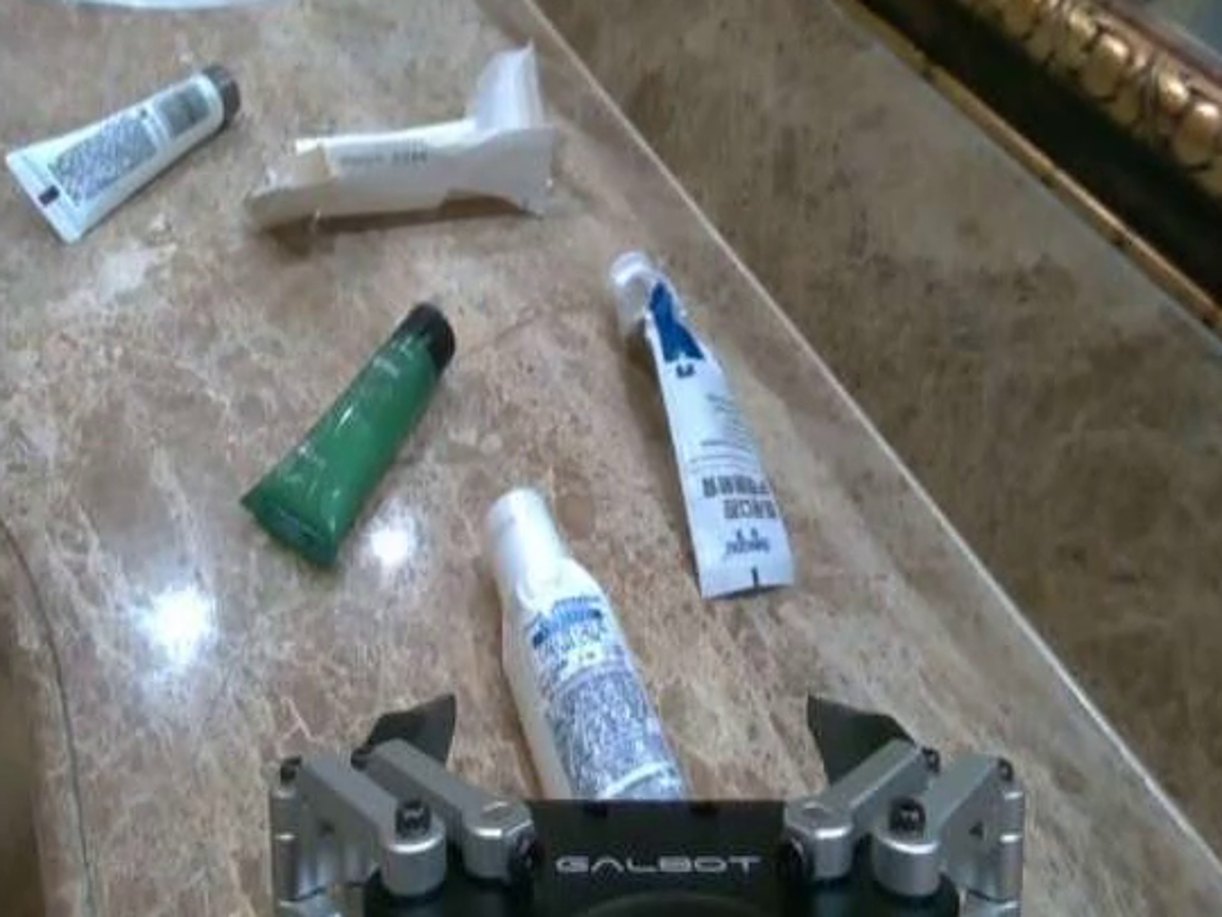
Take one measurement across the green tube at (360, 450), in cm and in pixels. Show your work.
Physical span ≈ 9.7 cm
Edges: (279, 540), (453, 347)
Span in pixels = √((453 - 279)² + (540 - 347)²) = 260 px
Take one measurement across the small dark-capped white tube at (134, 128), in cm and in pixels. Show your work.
Physical span ≈ 10.4 cm
Edges: (35, 203), (214, 68)
Span in pixels = √((214 - 35)² + (203 - 68)²) = 224 px
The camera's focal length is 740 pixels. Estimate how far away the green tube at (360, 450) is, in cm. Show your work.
Depth = focal length · physical span / span in pixels = 740 · 9.7 / 260 = 27.6 cm
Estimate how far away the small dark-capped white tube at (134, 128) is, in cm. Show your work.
Depth = focal length · physical span / span in pixels = 740 · 10.4 / 224 = 34.4 cm
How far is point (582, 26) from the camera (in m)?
0.555
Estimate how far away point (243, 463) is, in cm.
28.1
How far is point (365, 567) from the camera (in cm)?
27.1
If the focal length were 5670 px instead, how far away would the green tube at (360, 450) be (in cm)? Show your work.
Depth = focal length · physical span / span in pixels = 5670 · 9.7 / 260 = 211.5 cm
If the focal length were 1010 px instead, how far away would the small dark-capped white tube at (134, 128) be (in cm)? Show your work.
Depth = focal length · physical span / span in pixels = 1010 · 10.4 / 224 = 46.9 cm
